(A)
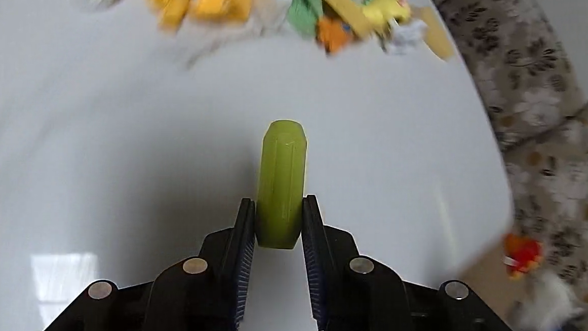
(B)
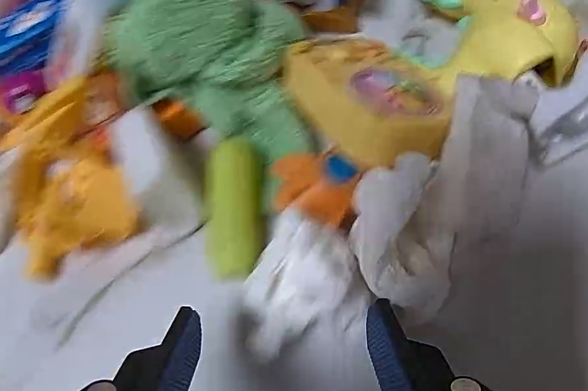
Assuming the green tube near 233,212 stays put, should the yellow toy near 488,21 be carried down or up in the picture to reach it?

down

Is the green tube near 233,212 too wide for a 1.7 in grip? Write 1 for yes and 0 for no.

0

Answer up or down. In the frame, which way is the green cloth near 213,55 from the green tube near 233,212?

up

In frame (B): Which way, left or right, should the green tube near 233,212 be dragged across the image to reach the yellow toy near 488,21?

right

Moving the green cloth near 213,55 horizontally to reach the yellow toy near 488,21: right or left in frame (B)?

right

